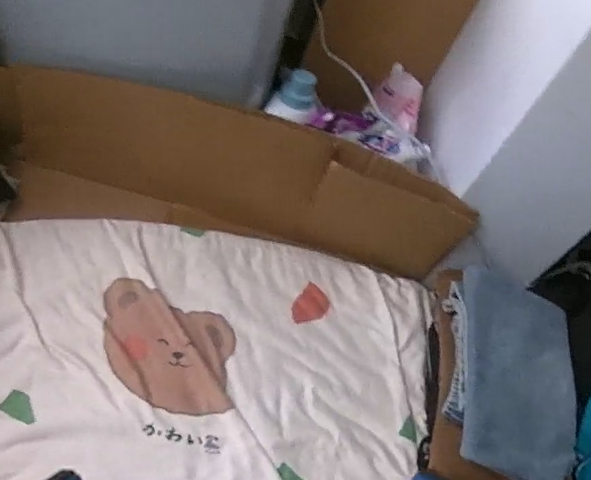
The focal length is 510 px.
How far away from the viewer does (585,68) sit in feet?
1.772

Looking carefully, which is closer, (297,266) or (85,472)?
(85,472)

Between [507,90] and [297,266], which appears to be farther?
[297,266]

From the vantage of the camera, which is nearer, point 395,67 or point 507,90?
point 507,90

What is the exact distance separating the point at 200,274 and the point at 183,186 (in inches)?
6.21

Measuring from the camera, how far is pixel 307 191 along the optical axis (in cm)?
78.8

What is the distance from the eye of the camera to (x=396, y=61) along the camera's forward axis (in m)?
0.931

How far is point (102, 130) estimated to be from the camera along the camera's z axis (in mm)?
762

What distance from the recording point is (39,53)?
0.683 meters

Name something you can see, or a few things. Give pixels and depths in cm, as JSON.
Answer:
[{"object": "white cabinet", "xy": [577, 54], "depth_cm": 52.8}, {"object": "folded grey-blue cloth", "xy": [512, 380], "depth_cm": 65.5}, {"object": "cream bear-print blanket", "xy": [32, 340], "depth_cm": 62.6}, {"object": "cardboard wall", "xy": [222, 163], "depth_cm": 77.6}]

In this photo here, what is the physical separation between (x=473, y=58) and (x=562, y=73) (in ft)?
0.857

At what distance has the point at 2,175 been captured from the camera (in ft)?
2.584

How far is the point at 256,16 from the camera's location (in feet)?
2.137

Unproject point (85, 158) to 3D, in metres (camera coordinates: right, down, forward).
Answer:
(-0.352, -0.153, 0.814)

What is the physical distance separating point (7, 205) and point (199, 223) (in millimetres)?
334

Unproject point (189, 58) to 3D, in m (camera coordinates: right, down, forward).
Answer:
(-0.146, -0.270, 0.699)

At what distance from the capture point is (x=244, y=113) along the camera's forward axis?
71.1 centimetres

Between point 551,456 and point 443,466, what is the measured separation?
16.7cm
